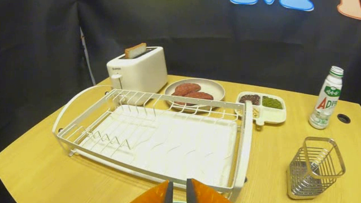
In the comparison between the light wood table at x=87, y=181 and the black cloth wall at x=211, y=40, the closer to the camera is the light wood table.
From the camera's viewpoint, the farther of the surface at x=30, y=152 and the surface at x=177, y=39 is the surface at x=177, y=39.
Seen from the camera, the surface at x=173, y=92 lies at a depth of 640 millimeters.
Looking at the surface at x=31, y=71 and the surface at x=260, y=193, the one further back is the surface at x=31, y=71.
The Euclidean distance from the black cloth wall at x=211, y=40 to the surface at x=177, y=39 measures 151 millimeters.
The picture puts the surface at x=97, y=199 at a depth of 266 millimeters.
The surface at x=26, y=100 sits 649 millimeters from the camera.
